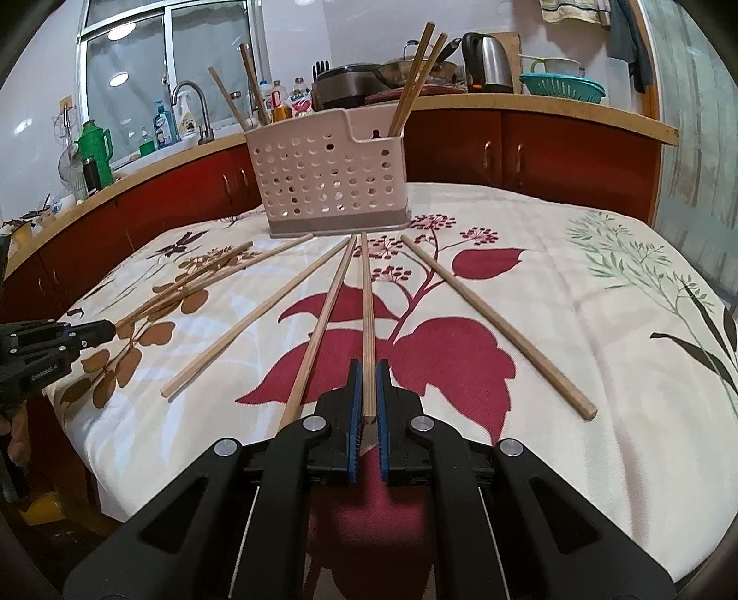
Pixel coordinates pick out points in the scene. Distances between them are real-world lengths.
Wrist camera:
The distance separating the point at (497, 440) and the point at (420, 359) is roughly 6.5 centimeters.
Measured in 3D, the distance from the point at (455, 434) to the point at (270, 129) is 32.7 centimeters.
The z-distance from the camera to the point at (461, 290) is 20.4 centimeters.
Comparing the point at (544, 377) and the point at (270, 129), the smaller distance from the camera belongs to the point at (544, 377).
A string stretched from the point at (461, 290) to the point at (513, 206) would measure 23.9 centimeters.
